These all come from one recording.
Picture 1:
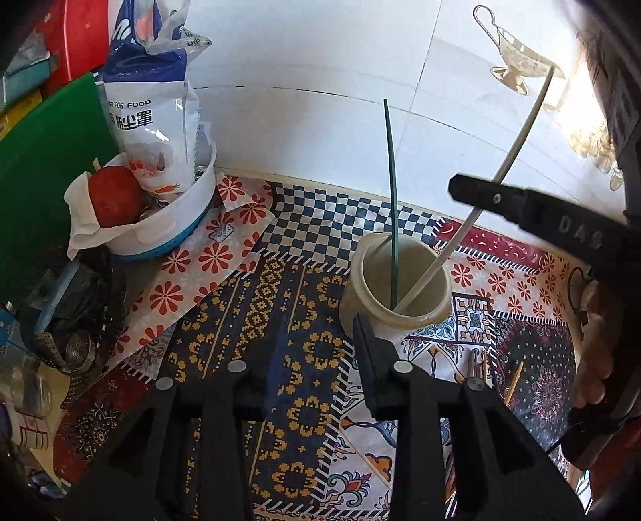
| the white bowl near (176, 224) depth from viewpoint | 21.5cm |
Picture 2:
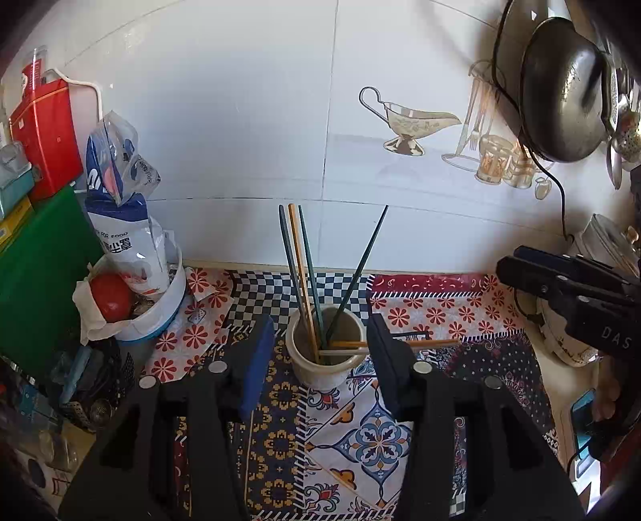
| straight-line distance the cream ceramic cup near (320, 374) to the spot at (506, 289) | 45.0cm |
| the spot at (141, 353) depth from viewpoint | 28.0cm |
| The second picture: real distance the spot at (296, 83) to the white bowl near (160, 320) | 34.0cm |
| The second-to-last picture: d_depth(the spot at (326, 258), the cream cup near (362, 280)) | 11.9cm |
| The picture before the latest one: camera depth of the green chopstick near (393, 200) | 20.2cm |
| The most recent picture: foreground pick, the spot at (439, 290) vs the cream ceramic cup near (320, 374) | the cream ceramic cup near (320, 374) |
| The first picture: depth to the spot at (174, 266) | 25.3cm |
